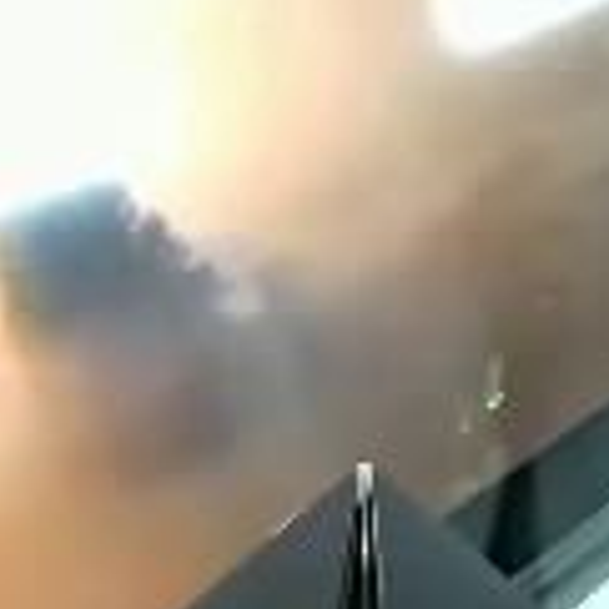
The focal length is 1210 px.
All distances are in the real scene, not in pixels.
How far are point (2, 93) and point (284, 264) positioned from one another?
13.1 centimetres

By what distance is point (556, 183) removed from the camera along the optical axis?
0.60 metres

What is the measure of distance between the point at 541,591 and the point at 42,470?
0.821 ft

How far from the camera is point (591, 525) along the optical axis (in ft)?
1.94

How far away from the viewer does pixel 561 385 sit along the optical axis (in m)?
0.59

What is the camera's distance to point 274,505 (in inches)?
19.01

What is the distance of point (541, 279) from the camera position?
58.7 centimetres

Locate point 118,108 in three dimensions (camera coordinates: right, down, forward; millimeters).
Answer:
(-72, -77, 477)

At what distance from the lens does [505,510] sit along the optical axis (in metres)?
0.56

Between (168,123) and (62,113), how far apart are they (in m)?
0.04

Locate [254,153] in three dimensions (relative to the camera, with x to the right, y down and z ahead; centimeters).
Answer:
(-2.1, -6.3, 50.8)

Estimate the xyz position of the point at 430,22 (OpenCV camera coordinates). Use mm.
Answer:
(59, -133, 570)

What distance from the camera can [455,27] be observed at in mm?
578

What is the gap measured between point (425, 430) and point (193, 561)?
0.13 meters

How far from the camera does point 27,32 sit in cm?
46.1

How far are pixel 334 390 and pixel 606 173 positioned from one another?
0.699ft

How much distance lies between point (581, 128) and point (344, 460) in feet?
0.75

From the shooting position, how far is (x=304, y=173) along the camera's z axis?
52.1cm
